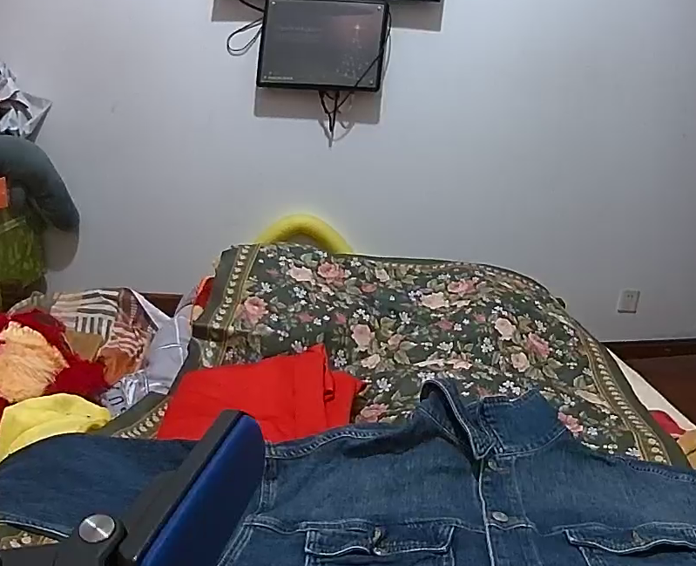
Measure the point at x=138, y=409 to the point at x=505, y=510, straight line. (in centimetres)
48.7 centimetres.

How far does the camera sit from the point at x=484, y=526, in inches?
16.6 inches.

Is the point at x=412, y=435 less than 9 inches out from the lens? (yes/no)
No.

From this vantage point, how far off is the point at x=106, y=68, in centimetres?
158.1 centimetres.

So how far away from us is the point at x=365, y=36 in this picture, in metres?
1.489 metres.

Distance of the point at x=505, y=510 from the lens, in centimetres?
45.4 centimetres.

